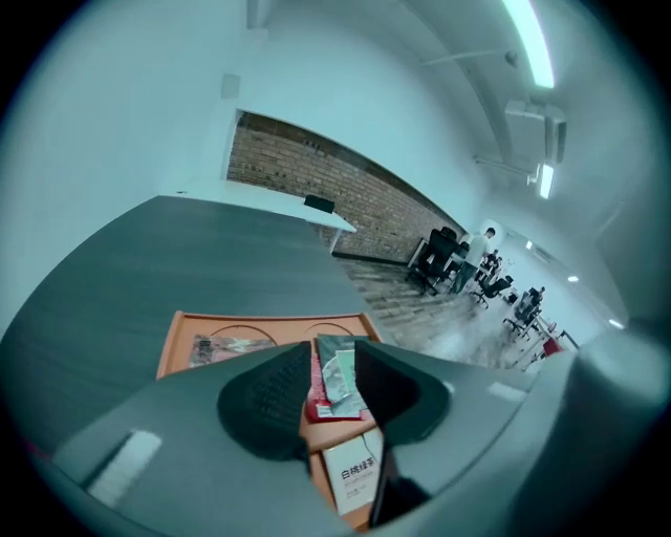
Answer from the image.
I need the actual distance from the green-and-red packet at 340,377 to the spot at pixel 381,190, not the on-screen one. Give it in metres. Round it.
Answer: 2.27m
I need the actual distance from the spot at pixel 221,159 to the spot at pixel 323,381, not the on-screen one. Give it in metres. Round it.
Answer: 1.61m
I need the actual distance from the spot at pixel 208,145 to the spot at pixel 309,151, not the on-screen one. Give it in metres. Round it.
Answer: 0.96m
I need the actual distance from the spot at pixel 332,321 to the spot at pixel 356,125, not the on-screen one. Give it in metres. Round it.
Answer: 1.88m
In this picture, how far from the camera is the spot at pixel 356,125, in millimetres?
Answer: 1288mm
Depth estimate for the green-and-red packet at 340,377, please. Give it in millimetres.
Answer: 145mm
